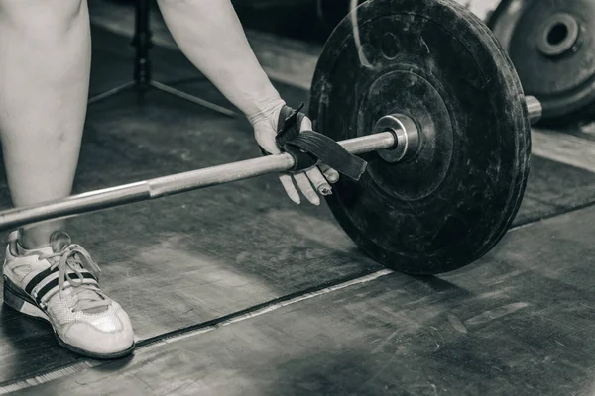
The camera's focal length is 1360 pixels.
The black lifting strap is at a depth of two hundred seven centimetres.
